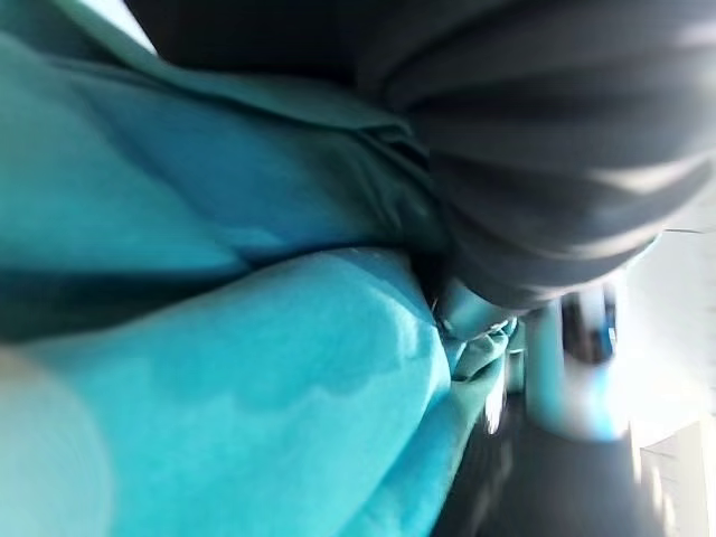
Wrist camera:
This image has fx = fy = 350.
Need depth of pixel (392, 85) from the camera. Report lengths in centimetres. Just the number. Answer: 6.0
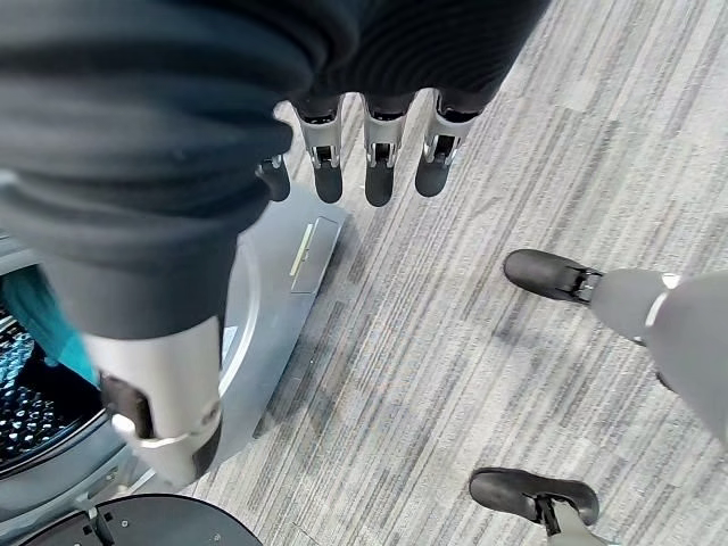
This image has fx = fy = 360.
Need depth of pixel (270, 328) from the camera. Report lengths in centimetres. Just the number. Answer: 53.1
